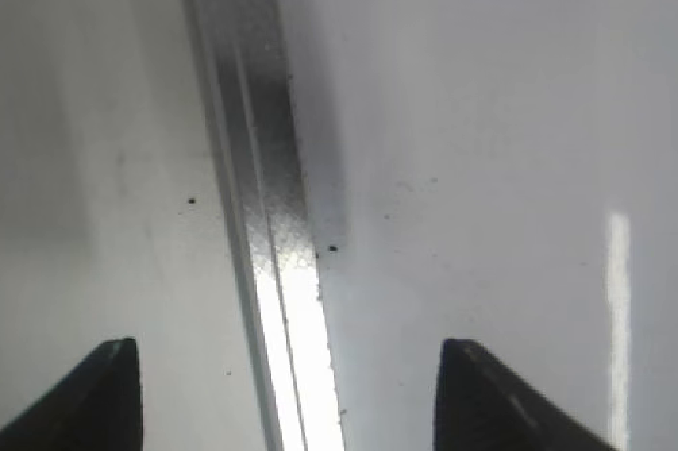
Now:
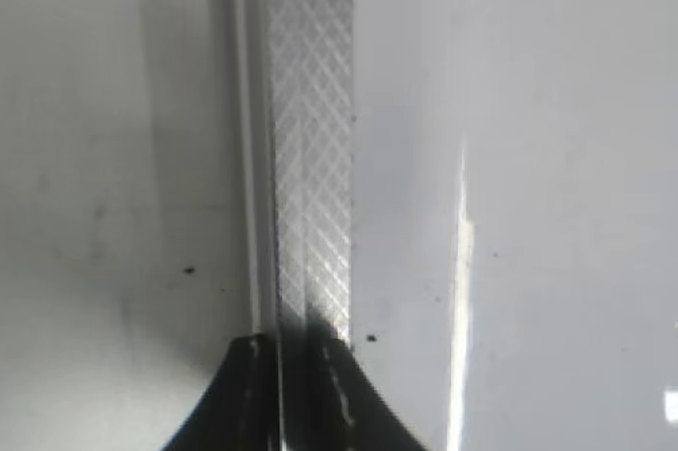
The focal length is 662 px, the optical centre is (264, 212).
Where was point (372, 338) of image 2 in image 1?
[333, 248]
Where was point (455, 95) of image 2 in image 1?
[379, 54]
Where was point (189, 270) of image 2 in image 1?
[192, 201]
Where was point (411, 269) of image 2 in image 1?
[362, 194]
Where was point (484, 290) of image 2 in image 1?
[429, 212]
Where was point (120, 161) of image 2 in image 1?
[131, 119]
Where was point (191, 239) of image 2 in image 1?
[188, 175]
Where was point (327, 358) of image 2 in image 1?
on the gripper
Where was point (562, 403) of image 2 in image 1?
[521, 312]
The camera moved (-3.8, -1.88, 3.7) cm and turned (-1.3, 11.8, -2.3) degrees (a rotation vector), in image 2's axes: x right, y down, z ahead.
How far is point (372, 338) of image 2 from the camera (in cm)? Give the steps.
In image 1: (333, 248)
Lens distortion: small
Without the rotation = (333, 248) rotated by (1.3, -11.8, 2.3) degrees = (195, 233)
Parallax in x = 195 - 372 = -177 px
Pixels from centre = 195 - 264 = -69 px
Depth = (focal length * move right - pixels from centre * move ahead) / parallax = (662 * (-3.8) - (-69) * 3.7) / (-177) = (-2515.6 - (-255.3)) / (-177) = -2260.3 / (-177) = 12.8 cm
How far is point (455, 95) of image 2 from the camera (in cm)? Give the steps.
In image 1: (379, 54)
Lens distortion: small
Without the rotation = (379, 54) rotated by (1.3, -11.8, 2.3) degrees = (248, 43)
Parallax in x = 248 - 455 = -207 px
Pixels from centre = 248 - 264 = -16 px
Depth = (focal length * move right - pixels from centre * move ahead) / parallax = (662 * (-3.8) - (-16) * 3.7) / (-207) = (-2515.6 - (-59.2)) / (-207) = -2456.4 / (-207) = 11.9 cm
